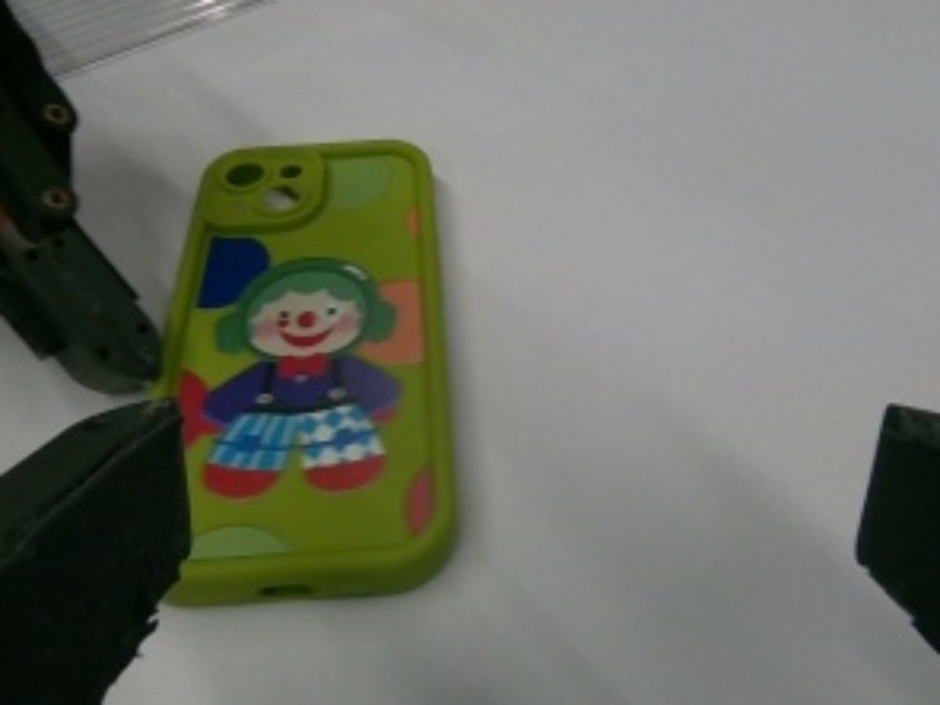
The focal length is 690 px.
Measured from the camera, the green case is 7 in away.
A grasp on the green case requires a jaw opening of about 3 in.
